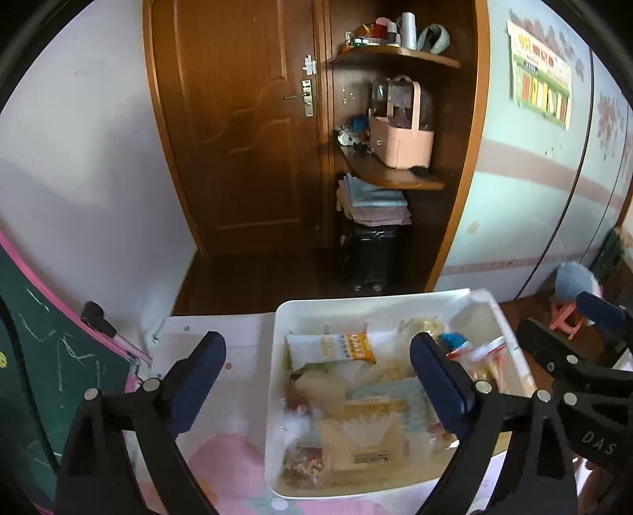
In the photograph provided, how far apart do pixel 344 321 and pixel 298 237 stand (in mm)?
1223

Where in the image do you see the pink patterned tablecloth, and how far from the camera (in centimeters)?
(222, 468), 22.5 centimeters

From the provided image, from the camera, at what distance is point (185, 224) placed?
1.350m

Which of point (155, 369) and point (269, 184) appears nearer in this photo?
point (155, 369)

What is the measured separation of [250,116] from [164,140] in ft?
1.618

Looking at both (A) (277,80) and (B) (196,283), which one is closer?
(A) (277,80)

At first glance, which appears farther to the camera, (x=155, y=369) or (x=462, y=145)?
(x=462, y=145)

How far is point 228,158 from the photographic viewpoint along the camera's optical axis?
1.143 meters

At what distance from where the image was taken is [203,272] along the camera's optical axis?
144.6 cm

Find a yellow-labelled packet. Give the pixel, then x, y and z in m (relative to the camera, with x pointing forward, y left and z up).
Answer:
(348, 347), at (0.329, -0.048, -0.111)

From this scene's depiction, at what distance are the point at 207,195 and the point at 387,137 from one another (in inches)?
40.98

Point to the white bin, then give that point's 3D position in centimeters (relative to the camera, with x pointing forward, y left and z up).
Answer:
[273, 396], at (23.3, 4.4, -13.7)

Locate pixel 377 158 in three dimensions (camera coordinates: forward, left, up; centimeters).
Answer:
(84.0, -23.9, 42.0)

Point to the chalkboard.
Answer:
(36, 376)

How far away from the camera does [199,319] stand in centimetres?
40.7

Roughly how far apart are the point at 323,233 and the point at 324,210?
166 millimetres

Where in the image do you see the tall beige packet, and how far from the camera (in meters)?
[360, 436], 0.227 meters

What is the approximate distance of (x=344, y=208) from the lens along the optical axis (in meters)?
1.081

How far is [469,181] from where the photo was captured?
23.98 inches

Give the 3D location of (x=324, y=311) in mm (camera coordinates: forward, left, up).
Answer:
(332, -13, -60)

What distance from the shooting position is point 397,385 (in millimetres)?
258

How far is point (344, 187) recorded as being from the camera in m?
1.126
